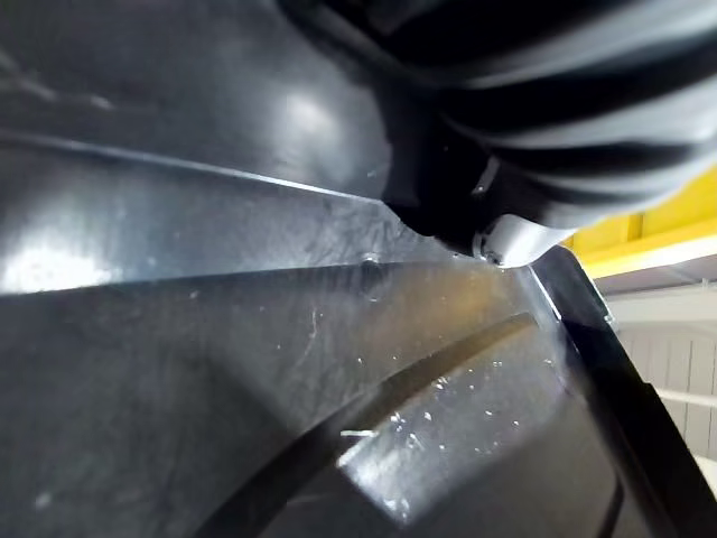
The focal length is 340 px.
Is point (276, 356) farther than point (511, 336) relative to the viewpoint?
No

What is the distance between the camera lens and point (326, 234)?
3.51 inches

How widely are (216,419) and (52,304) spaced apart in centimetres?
3.3

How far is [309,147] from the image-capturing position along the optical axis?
0.283 feet

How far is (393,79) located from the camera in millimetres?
62

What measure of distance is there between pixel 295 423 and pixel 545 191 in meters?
0.066

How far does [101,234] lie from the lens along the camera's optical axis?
0.198 ft

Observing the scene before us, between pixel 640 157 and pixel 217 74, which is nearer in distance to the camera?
pixel 640 157

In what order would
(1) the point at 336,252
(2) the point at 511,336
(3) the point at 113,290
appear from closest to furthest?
(3) the point at 113,290
(1) the point at 336,252
(2) the point at 511,336

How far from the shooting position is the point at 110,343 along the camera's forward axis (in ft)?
0.189

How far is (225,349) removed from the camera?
0.221ft

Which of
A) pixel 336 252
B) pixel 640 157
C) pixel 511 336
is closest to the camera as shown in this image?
pixel 640 157

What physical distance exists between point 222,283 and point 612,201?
0.234 feet

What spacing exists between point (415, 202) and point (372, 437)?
0.062m

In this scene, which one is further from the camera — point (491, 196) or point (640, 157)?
point (491, 196)

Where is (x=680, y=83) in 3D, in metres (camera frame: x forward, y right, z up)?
(0.031, 0.029, 0.018)

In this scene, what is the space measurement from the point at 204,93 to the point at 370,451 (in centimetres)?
8.2

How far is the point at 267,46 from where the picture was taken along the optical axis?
0.059m

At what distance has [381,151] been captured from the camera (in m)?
0.083

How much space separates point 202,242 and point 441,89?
0.054 m

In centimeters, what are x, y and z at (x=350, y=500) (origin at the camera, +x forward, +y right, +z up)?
(7.1, -0.4, -4.7)

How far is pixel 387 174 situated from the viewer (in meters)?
0.089

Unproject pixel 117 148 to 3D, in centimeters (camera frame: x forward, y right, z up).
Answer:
(6.3, -4.7, 2.4)
